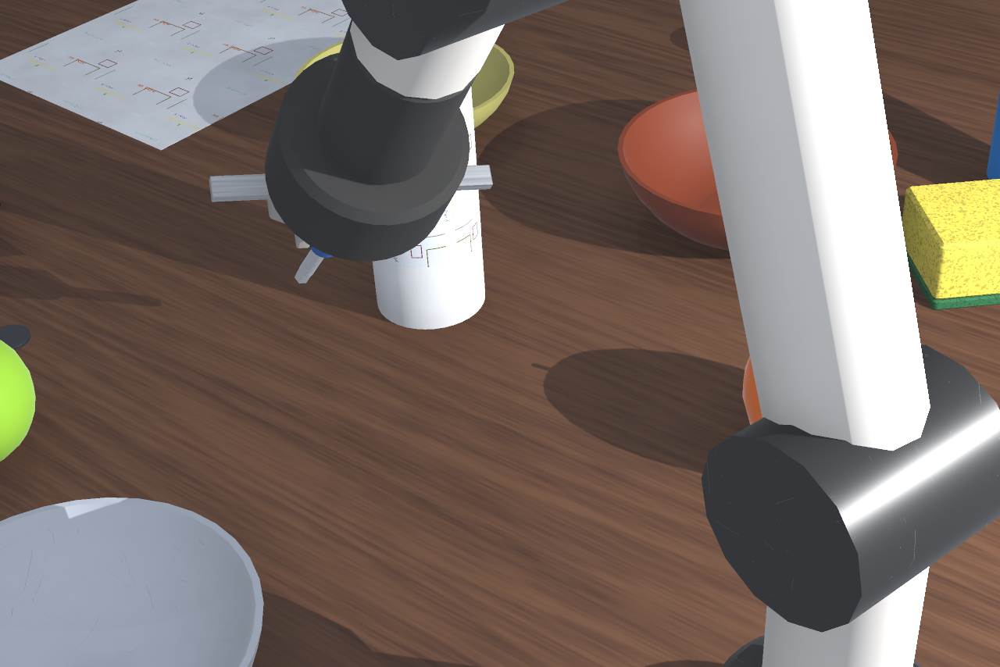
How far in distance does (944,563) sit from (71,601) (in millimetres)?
373

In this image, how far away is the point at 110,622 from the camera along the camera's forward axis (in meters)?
0.630

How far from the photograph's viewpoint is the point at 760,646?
0.568 m

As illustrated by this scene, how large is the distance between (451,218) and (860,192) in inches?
14.68

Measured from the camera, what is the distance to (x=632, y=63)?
1054mm

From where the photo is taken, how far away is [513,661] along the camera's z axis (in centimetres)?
61.4

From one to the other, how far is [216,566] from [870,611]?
271 millimetres

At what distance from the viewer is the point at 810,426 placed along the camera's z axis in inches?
17.61

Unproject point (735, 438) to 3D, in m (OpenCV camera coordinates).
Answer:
(0.072, 0.032, 0.459)

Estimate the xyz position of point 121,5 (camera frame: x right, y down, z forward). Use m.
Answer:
(-0.299, -0.259, 1.184)

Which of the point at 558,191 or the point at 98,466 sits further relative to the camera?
the point at 558,191

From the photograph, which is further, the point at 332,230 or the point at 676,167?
the point at 676,167

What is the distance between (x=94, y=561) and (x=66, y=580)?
0.014 m

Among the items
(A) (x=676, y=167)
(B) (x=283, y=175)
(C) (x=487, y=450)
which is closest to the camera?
(B) (x=283, y=175)

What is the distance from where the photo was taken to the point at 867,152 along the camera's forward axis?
1.375 ft

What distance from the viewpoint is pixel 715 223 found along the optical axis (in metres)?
0.801

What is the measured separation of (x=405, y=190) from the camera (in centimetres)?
62.3

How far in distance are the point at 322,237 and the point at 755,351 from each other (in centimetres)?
24.3

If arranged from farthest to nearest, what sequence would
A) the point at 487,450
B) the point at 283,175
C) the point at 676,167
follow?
the point at 676,167 → the point at 487,450 → the point at 283,175

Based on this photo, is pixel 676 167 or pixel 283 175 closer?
pixel 283 175

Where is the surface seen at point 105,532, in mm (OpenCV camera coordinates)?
(-166, 84, 632)

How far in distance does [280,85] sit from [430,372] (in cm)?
36.0

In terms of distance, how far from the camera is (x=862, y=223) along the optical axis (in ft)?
1.389
